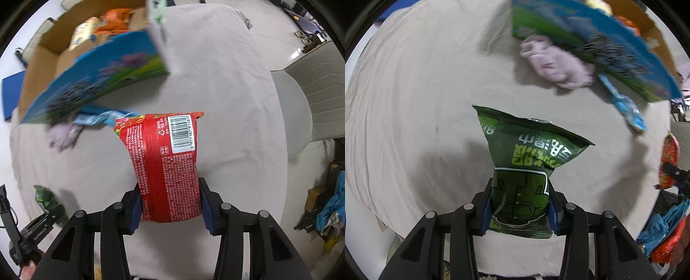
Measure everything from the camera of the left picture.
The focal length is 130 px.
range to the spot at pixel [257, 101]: 16.1 centimetres
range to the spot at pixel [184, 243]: 18.5 centimetres
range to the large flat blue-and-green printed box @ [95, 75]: 14.4 centimetres
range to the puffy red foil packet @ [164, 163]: 9.0 centimetres
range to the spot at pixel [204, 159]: 17.6 centimetres
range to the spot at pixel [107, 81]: 17.3 centimetres
